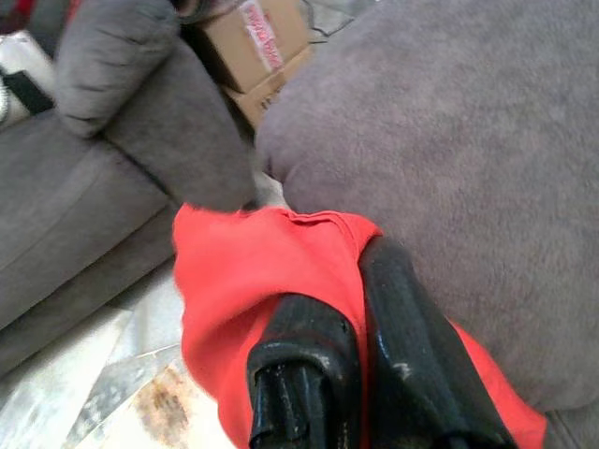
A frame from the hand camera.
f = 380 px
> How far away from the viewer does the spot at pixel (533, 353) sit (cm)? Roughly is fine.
16 centimetres
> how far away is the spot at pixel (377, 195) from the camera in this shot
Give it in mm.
187 millimetres
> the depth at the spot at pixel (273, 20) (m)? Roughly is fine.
0.87 metres
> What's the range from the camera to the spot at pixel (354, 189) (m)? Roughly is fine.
0.19 metres
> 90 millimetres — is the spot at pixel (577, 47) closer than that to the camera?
no
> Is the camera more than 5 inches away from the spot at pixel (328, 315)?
no
